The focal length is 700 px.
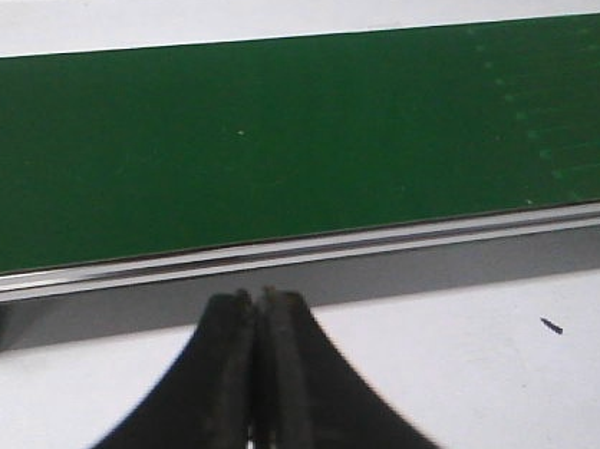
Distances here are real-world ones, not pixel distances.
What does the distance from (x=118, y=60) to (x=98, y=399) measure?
0.619 ft

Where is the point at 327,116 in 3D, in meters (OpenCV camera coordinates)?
(0.016, -0.060, 0.391)

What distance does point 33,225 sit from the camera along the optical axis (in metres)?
0.327

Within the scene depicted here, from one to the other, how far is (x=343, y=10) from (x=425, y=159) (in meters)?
0.230

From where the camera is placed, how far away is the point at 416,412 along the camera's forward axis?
37.0 cm

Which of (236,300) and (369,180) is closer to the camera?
(236,300)

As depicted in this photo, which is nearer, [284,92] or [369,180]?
[369,180]

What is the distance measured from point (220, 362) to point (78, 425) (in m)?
0.281

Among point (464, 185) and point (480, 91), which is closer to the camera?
point (464, 185)

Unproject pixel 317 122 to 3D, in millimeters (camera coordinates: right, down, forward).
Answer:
(10, -56, 388)

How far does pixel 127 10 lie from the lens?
1.748ft

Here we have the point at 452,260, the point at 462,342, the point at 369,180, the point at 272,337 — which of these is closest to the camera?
the point at 272,337

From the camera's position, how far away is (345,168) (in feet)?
1.213

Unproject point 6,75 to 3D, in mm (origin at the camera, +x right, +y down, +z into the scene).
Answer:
(-165, -84, 383)

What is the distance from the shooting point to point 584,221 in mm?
384

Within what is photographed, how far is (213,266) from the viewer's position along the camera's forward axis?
340 millimetres

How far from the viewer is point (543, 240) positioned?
0.446m

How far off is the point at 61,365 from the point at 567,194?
27.5 cm

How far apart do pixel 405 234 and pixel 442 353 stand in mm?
78

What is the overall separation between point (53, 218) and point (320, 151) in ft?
0.463

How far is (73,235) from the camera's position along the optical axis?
0.326 metres

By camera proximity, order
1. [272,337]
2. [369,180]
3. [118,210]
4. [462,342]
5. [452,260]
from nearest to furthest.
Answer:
[272,337] < [118,210] < [369,180] < [462,342] < [452,260]

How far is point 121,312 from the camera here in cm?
38.3
